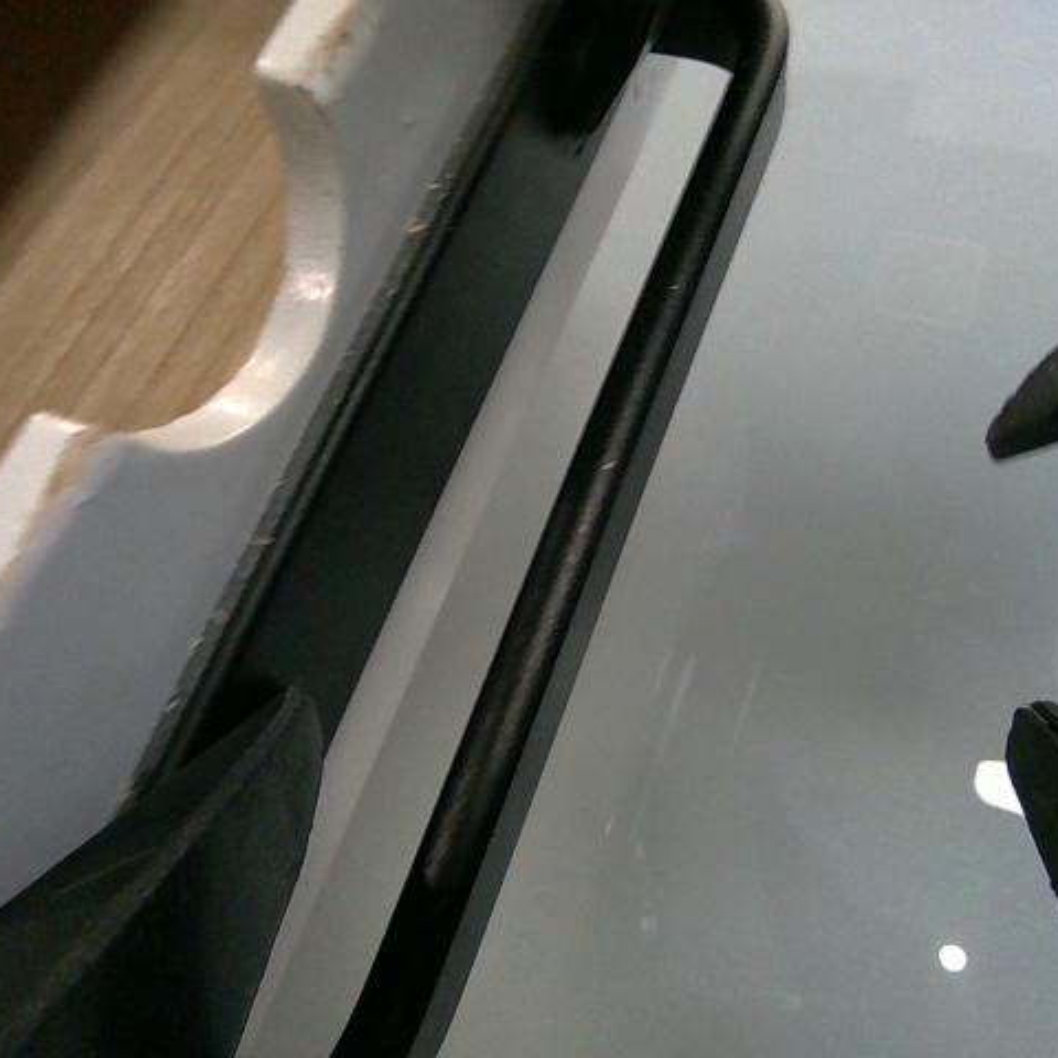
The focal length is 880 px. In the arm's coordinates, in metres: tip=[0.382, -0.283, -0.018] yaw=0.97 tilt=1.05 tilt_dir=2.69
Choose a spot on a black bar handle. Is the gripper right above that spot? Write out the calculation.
Black bar handle: pixel (576, 532)
Going straight down, the gripper lands at: (741, 900)
Gap right in the picture ≈ -0.006 m
Gap up in the picture ≈ 0.018 m
Picture right, in the arm's axes = (cos(yaw), sin(yaw)) = (cos(0.97), sin(0.97)) = (0.565, 0.825)
Picture up, in the arm's axes = (-sin(yaw), cos(yaw)) = (-0.825, 0.565)
Move = gap right × picture right + gap up × picture up = -0.006 × (0.565, 0.825) + 0.018 × (-0.825, 0.565) = (-0.018, 0.005) m
Goal = tip + move = (0.382, -0.283) + (-0.018, 0.005) = (0.364, -0.278) m
Distance to move = √((-0.018)² + 0.005²) = 0.019 m
Lined up (within 0.02 m)? 0.019 < 0.02, so yes
